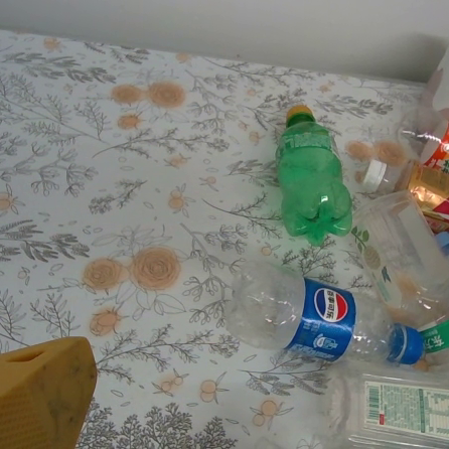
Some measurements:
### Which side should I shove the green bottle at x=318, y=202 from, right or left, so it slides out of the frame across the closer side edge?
left

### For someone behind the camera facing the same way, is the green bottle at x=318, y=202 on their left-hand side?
no

